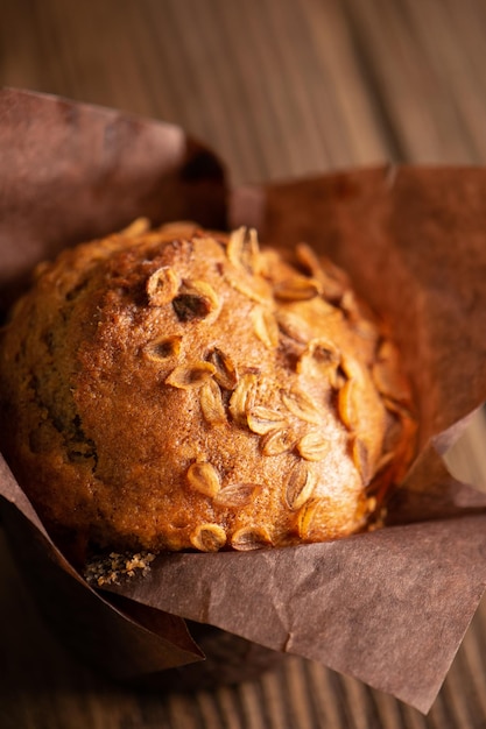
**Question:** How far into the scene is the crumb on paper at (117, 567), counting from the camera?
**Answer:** The crumb on paper at (117, 567) sits about 24.2 cm away.

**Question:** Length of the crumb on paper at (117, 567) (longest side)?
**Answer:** Approximately 1.3 cm.

